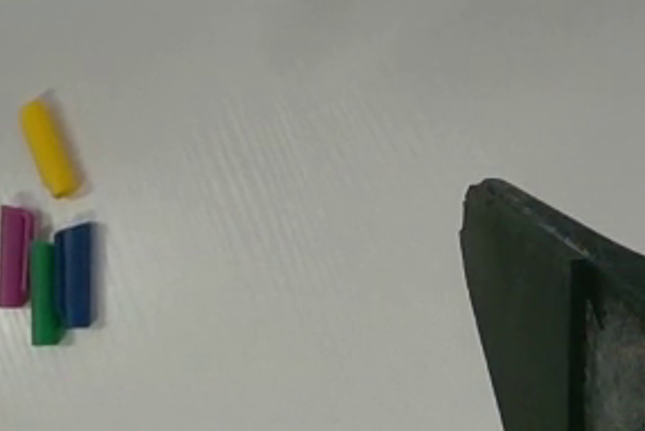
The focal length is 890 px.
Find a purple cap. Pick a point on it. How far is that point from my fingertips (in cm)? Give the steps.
Where the fingertips would meet: at (215, 186), depth: about 14.9 cm
Purple cap: at (19, 222), depth: about 36.1 cm
Forward = object depth - fingertip depth = 36.1 - 14.9 = 21.2 cm
Right of the fingertips: about -8.4 cm
Down from the fingertips: about 3.9 cm
Total distance = sqrt(forward^2 + right^2 + down^2) = sqrt(21.2^2 + (-8.4)^2 + 3.9^2) = 23.1 cm
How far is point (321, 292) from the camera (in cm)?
32.7
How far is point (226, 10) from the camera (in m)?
0.362
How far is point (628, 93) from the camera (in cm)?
30.7
